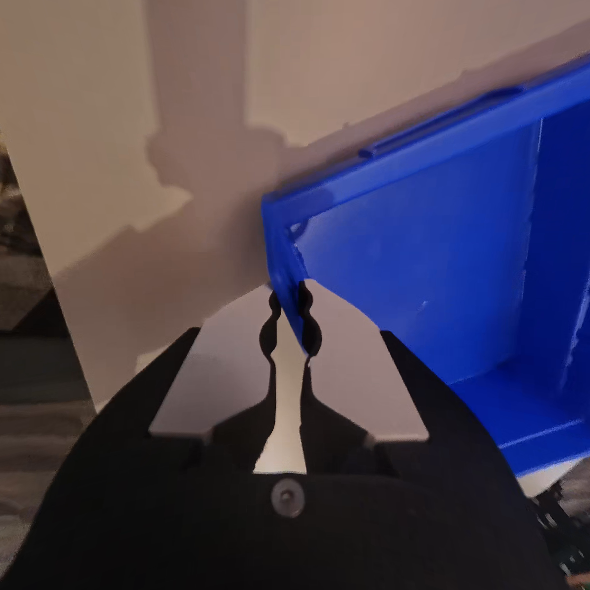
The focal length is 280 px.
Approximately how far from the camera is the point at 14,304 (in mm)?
1000

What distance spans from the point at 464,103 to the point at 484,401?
27.0cm

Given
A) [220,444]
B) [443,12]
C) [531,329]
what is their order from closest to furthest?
1. [220,444]
2. [443,12]
3. [531,329]

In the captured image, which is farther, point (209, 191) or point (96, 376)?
point (96, 376)

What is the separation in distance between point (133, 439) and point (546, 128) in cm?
28.2

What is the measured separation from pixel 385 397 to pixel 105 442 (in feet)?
0.217

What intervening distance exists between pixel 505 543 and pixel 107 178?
0.230m

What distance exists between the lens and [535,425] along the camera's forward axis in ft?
0.855

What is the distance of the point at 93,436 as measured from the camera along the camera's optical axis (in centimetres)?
6.0

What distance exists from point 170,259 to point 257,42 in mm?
141

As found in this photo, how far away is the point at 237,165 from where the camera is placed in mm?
182

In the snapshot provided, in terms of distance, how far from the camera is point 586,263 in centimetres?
20.2

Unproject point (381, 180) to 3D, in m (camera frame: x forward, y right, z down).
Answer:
(0.134, 0.040, -0.054)

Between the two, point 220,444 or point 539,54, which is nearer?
point 220,444

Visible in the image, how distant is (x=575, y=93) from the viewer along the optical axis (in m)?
0.129

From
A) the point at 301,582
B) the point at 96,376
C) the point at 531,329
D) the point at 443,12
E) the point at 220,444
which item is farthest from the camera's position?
the point at 531,329

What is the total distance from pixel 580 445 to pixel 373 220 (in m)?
0.266

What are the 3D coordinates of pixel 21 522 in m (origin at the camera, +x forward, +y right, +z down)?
(1.637, -1.684, 1.399)

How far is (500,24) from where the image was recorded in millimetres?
167

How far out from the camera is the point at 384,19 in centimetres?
15.8

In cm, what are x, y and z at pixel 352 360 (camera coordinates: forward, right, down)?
(8.3, 1.7, 2.0)

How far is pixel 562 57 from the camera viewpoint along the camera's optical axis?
7.08 inches

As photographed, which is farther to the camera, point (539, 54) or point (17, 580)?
point (539, 54)
